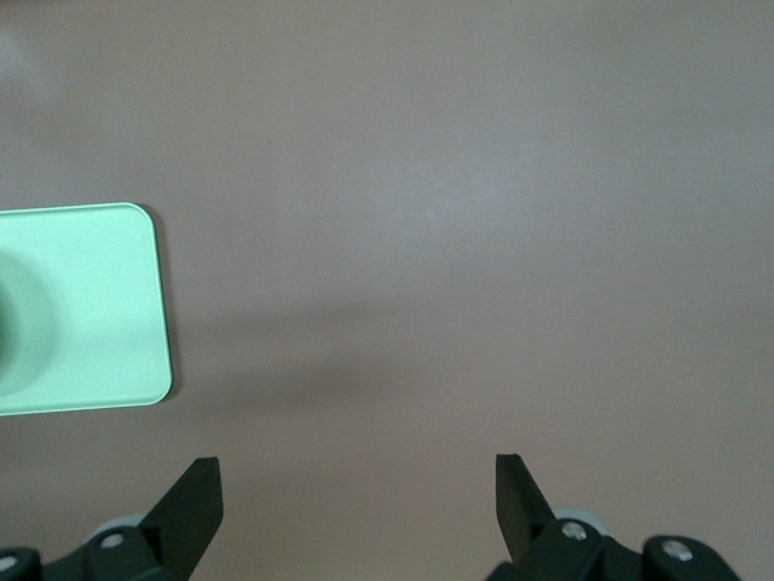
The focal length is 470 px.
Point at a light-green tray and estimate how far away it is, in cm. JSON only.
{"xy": [85, 345], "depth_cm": 61.3}
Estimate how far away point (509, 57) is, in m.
0.586
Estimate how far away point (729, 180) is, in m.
0.604
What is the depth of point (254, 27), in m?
0.580
